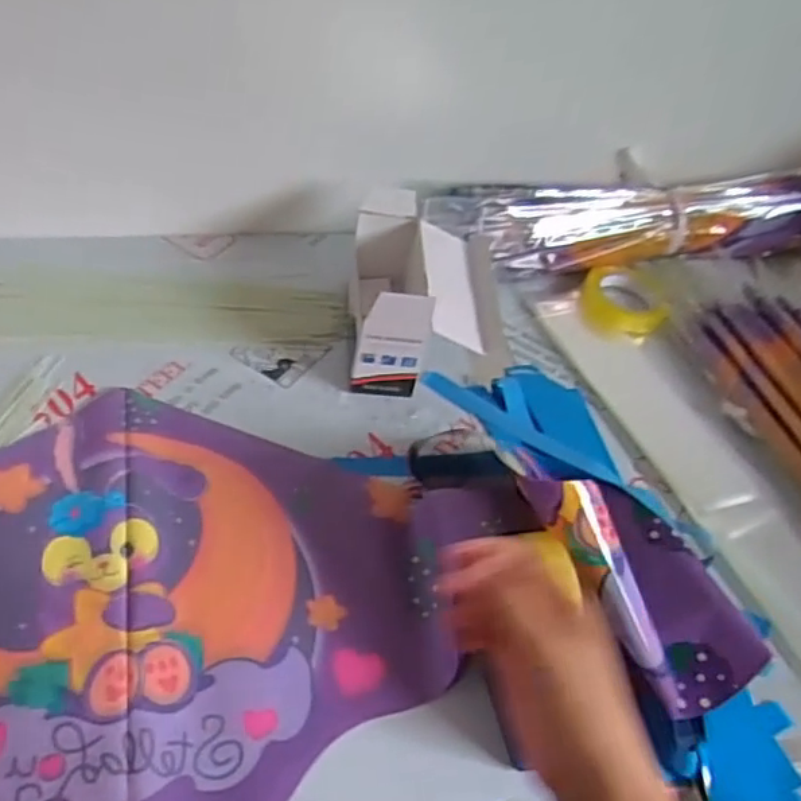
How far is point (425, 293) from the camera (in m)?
0.864
